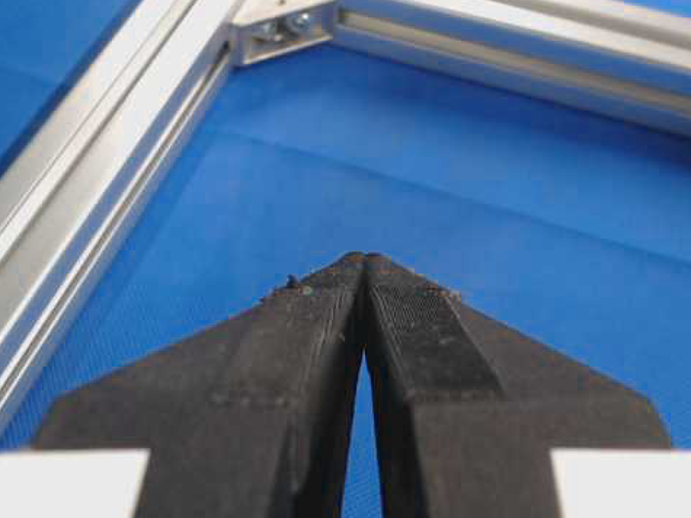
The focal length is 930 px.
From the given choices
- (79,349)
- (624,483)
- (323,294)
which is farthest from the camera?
(79,349)

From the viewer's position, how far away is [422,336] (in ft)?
0.33

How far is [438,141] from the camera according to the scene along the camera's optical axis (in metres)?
0.31

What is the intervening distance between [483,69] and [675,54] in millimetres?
64

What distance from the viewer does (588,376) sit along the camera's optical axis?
0.275 feet

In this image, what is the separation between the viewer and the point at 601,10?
317mm

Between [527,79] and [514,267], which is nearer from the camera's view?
[514,267]

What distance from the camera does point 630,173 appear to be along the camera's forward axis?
1.018ft

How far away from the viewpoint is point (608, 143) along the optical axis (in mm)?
319

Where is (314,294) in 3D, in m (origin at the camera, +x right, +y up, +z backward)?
(-0.004, -0.005, -0.122)

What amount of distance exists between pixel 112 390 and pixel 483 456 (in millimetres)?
32

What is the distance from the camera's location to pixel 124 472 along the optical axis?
0.07 metres

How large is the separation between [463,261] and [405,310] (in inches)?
6.76

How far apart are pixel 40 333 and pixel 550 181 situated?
0.547ft

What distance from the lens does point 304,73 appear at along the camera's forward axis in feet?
1.08

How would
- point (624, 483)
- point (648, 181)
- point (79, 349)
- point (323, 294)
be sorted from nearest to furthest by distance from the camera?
1. point (624, 483)
2. point (323, 294)
3. point (79, 349)
4. point (648, 181)

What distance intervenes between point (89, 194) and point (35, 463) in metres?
0.19

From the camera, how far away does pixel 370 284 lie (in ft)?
0.44

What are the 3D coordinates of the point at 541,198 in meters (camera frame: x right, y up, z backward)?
(0.064, 0.020, -0.301)

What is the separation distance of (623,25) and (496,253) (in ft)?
0.32

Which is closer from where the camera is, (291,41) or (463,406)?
(463,406)

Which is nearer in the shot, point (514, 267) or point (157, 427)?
point (157, 427)

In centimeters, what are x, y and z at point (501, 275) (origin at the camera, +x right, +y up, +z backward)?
(4.7, -0.5, -28.0)
